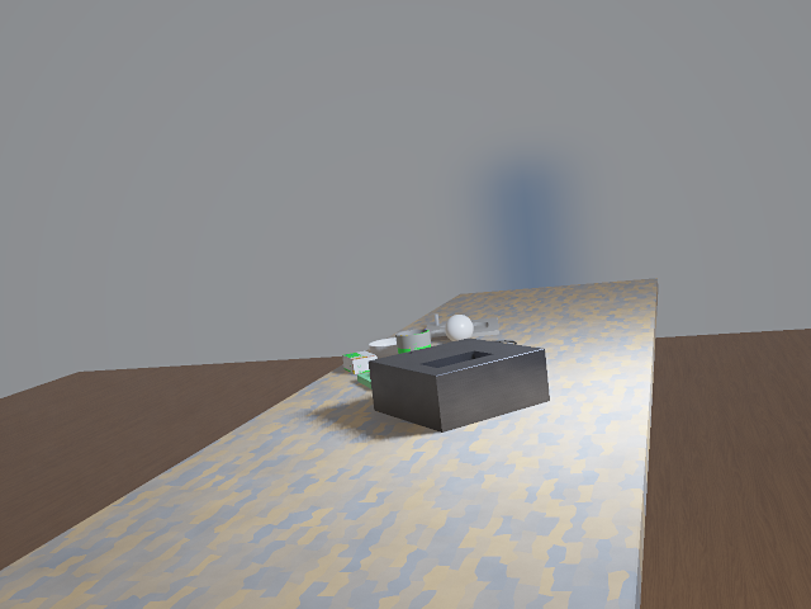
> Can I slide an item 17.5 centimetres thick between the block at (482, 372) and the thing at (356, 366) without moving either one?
yes
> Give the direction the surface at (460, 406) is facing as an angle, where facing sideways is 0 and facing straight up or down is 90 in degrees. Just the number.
0
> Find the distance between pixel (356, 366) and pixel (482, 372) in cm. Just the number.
43.6
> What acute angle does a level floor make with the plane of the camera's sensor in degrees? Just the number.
83
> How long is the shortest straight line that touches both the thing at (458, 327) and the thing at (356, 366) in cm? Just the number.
19.2
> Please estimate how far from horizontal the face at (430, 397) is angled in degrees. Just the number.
90
